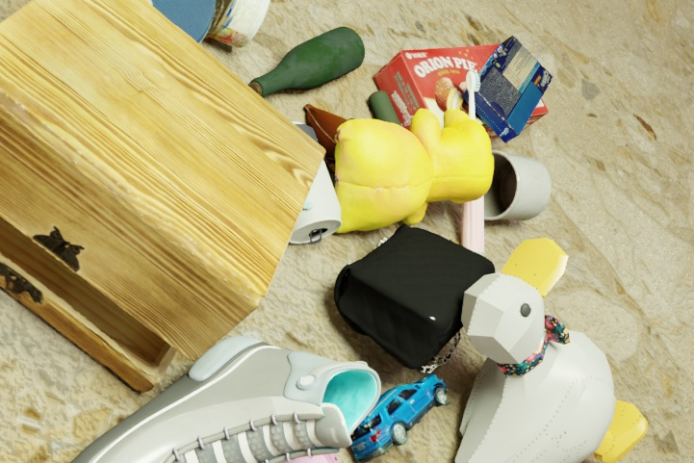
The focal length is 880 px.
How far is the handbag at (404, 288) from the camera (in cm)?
89.5
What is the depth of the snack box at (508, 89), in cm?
112.1
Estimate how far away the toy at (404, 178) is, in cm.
94.8
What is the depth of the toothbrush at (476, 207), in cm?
103.8
